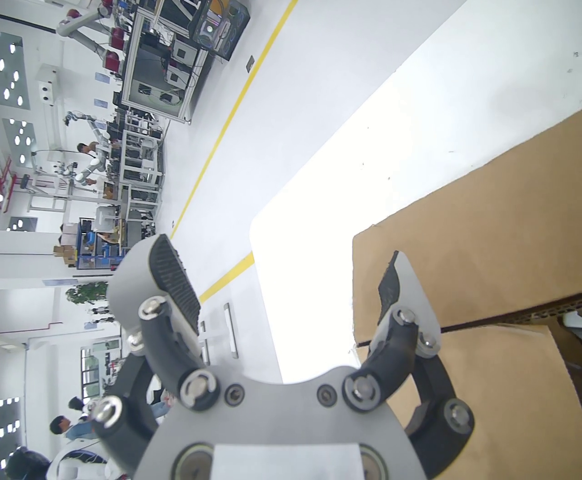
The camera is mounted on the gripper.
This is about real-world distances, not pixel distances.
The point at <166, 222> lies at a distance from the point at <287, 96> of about 11.2 feet.
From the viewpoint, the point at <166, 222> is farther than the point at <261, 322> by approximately 7.9 feet.
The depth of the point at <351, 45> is 3.6 feet.
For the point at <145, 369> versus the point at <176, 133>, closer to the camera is the point at <145, 369>.
